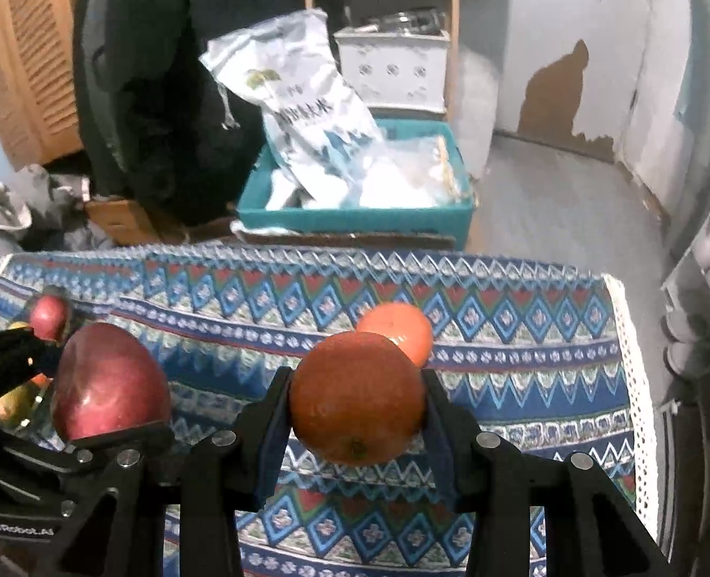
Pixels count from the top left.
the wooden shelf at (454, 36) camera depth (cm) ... 47
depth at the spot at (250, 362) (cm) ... 30
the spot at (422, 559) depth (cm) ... 18
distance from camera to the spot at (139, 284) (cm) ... 34
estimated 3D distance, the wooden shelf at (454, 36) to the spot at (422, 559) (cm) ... 76
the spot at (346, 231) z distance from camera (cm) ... 47
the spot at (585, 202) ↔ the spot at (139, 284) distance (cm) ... 138
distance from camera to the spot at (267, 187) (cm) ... 55
